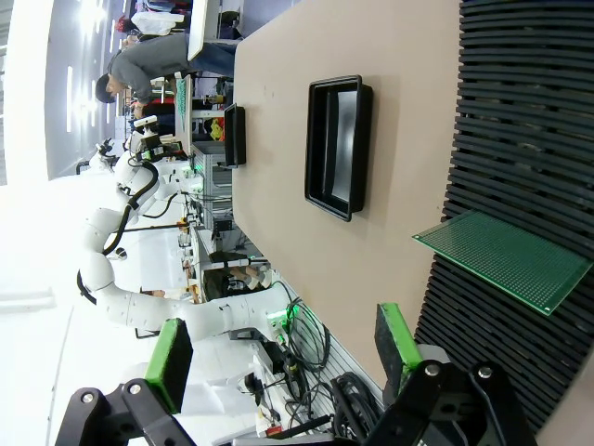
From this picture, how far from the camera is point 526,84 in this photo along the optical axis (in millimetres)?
201

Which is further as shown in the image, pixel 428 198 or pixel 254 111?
pixel 254 111

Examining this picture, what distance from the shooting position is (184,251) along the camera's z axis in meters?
2.700

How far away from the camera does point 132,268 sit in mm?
2725

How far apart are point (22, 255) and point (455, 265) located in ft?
15.433

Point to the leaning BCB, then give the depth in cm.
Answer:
(505, 255), 20.1 cm

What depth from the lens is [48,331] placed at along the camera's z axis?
3.219 m

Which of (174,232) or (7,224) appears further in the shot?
(7,224)

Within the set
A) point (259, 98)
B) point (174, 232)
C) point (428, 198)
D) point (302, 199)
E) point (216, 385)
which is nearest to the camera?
point (428, 198)

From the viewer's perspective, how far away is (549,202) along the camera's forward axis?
0.199 m

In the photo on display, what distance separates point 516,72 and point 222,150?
260.2cm

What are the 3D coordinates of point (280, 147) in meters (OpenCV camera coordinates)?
(-0.038, -0.179, 0.703)

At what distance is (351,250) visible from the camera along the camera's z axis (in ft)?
1.623

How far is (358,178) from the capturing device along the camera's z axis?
43.0cm

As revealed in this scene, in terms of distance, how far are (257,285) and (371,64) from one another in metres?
3.035

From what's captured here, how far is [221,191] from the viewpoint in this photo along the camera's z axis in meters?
2.578

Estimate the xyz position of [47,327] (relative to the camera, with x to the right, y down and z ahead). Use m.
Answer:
(-3.125, 1.199, 3.256)

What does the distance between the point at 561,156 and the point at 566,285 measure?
0.325 ft
